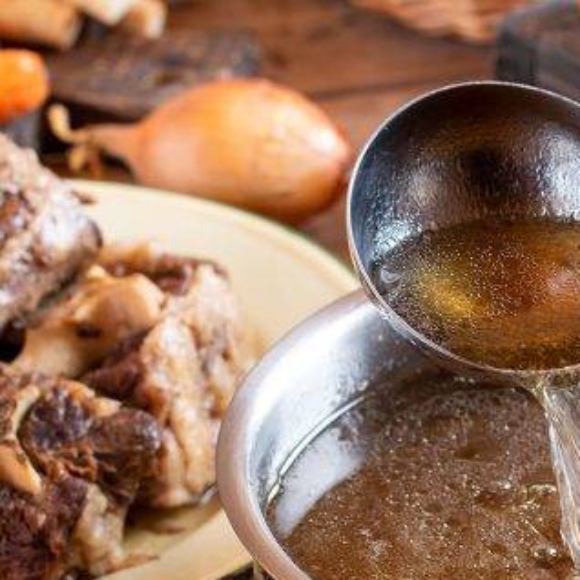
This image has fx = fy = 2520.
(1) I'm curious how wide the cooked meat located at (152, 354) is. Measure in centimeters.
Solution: 6.5
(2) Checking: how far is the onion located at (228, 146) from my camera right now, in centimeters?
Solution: 87.7
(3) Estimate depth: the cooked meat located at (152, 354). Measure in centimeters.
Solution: 71.3
